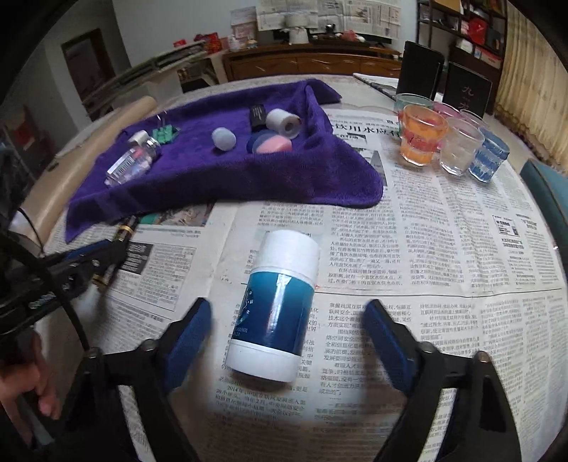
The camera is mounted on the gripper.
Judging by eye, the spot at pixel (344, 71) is 145.0 cm from the camera.
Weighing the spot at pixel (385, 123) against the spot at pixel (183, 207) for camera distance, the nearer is the spot at pixel (183, 207).
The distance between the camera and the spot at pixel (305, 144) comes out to 16.6 cm.
